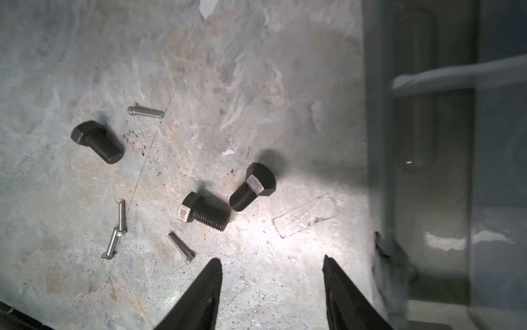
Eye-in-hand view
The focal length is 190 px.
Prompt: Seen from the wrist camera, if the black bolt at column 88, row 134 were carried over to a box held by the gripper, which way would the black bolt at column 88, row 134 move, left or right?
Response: Right

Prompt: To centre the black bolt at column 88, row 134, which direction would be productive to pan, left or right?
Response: Left

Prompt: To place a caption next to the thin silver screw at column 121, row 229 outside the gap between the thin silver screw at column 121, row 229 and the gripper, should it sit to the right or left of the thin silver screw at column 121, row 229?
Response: Left

